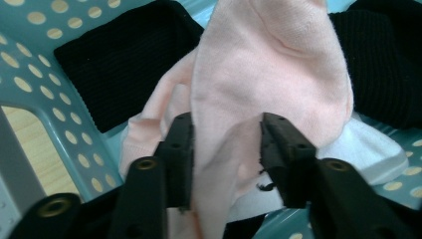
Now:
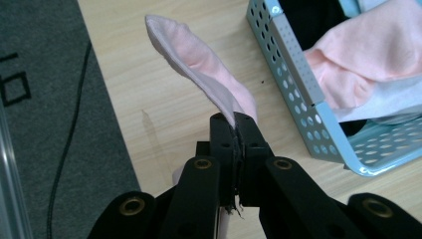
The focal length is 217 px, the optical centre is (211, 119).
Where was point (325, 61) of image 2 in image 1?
hidden
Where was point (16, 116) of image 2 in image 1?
out of view
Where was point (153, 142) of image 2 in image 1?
out of view
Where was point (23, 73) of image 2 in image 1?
out of view
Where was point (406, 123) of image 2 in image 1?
hidden
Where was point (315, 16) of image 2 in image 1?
[164, 45]
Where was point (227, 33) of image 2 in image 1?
hidden
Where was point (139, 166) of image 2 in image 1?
out of view
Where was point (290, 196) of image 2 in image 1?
on the gripper
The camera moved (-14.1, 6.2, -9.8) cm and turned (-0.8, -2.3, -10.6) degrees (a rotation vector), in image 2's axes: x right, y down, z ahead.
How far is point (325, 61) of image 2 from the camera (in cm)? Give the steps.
In image 1: hidden, so can't triangulate
Estimated depth ≈ 23.1 cm
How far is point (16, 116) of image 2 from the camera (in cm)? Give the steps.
In image 1: out of view, so can't triangulate
Estimated depth ≈ 88.3 cm
